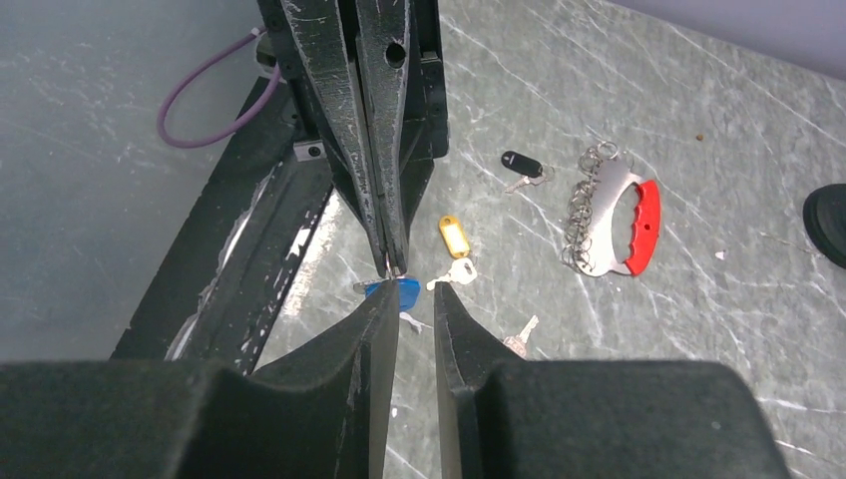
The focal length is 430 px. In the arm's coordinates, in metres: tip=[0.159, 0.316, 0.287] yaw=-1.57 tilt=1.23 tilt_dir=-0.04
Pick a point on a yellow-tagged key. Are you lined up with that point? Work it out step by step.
Yellow-tagged key: pixel (453, 235)
Where the gripper would land if lowered vertically: (390, 359)
Gap right in the image: about 0.061 m
Gap up in the image: about 0.126 m
Image right, in the arm's axes = (cos(yaw), sin(yaw)) = (cos(-1.57), sin(-1.57)) = (0.001, -1.000)
Image up, in the arm's axes = (-sin(yaw), cos(yaw)) = (1.000, 0.001)
Move = gap right * image right + gap up * image up = 0.061 * (0.001, -1.000) + 0.126 * (1.000, 0.001) = (0.126, -0.061) m
New position = tip + move = (0.159, 0.316) + (0.126, -0.061) = (0.285, 0.255) m
Length of the move = sqrt(0.126^2 + (-0.061)^2) = 0.140 m
Lined up (within 0.02 m)? 0.140 >= 0.02, so no
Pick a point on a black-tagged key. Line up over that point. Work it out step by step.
Black-tagged key: pixel (518, 162)
Where the gripper would land if lowered vertically: (390, 359)
Gap right in the image: about 0.137 m
Gap up in the image: about 0.218 m
Image right, in the arm's axes = (cos(yaw), sin(yaw)) = (cos(-1.57), sin(-1.57)) = (0.001, -1.000)
Image up, in the arm's axes = (-sin(yaw), cos(yaw)) = (1.000, 0.001)
Move = gap right * image right + gap up * image up = 0.137 * (0.001, -1.000) + 0.218 * (1.000, 0.001) = (0.218, -0.137) m
New position = tip + move = (0.159, 0.316) + (0.218, -0.137) = (0.377, 0.179) m
Length of the move = sqrt(0.218^2 + (-0.137)^2) = 0.257 m
Lined up already (within 0.02 m)? 0.257 >= 0.02, so no
